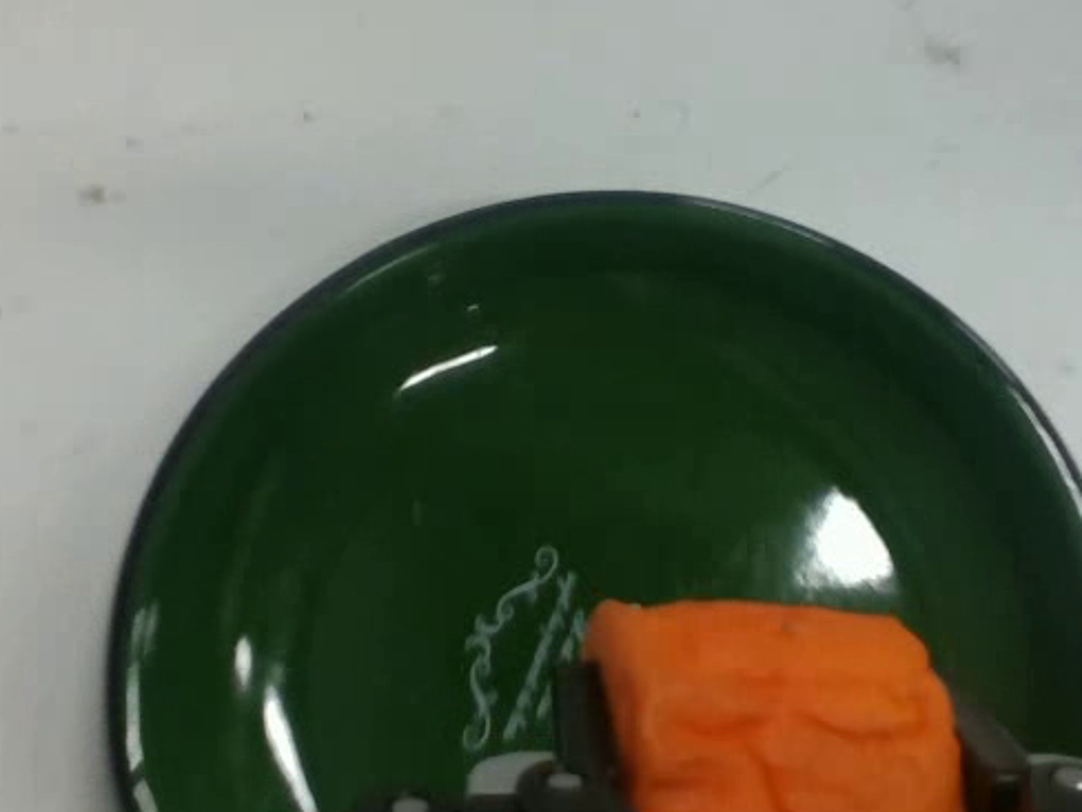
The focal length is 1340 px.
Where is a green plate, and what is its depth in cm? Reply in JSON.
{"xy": [562, 402], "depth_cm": 34.2}
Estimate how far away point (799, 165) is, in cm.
36.8
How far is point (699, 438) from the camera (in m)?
0.338
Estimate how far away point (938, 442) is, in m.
0.324
